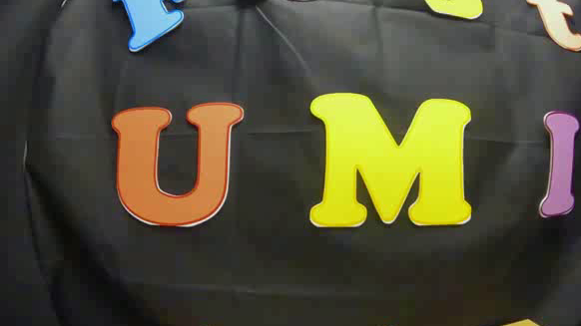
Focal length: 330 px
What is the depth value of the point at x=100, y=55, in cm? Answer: 67.3 cm.
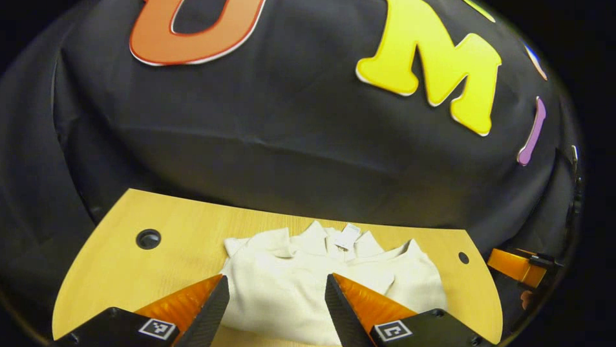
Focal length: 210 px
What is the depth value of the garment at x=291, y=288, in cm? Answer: 28.0 cm.
